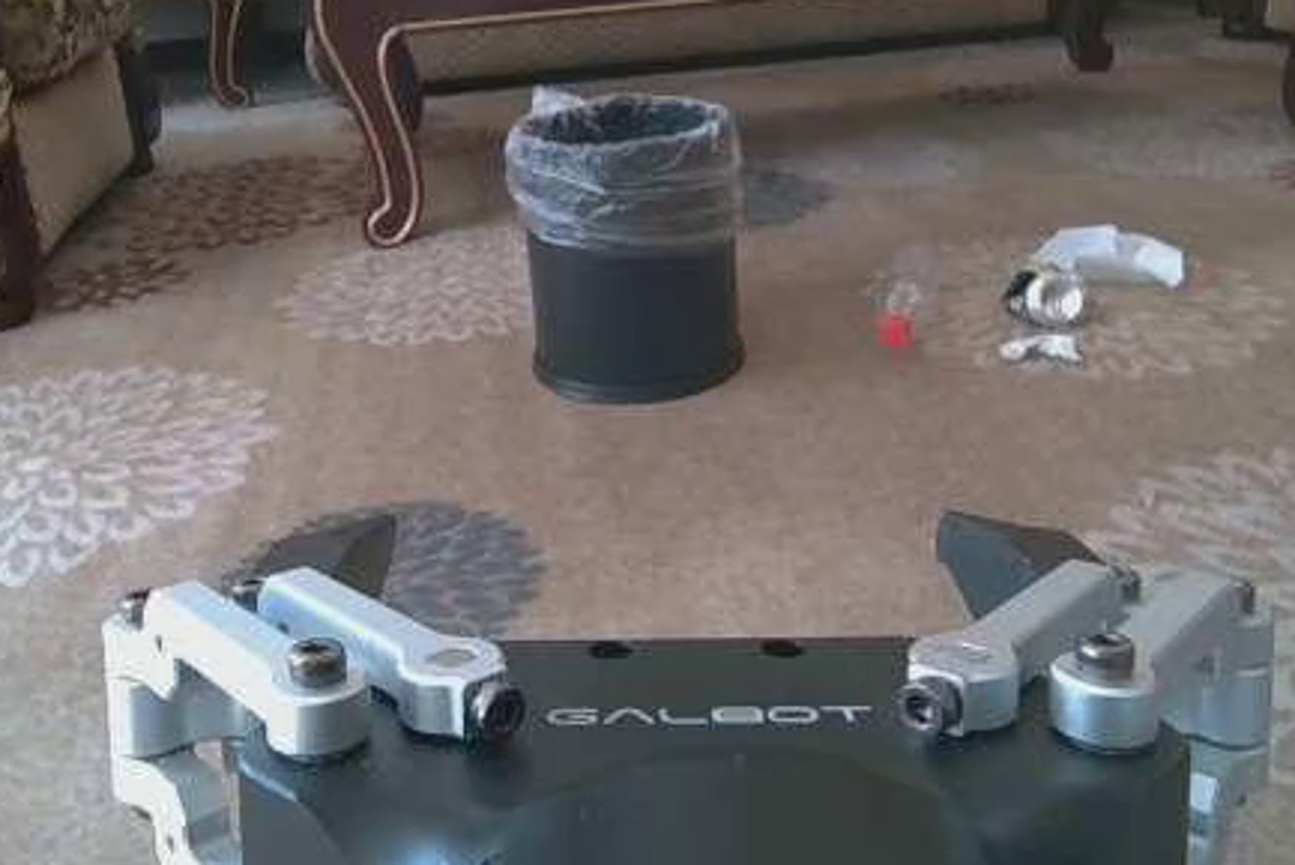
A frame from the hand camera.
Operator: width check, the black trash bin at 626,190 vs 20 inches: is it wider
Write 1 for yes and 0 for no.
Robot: 0
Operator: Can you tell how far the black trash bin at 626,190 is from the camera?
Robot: 43 inches
